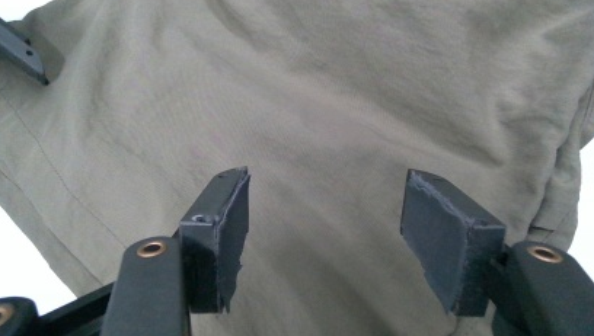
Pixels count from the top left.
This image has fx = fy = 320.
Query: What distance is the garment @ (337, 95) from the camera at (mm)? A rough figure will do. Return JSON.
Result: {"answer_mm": 165}
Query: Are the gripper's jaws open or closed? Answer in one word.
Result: Open
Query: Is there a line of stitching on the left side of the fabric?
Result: Yes, there is.
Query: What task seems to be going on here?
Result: The gripper seems to be about to handle or fold a piece of cloth.
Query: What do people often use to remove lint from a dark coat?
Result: A lint roller
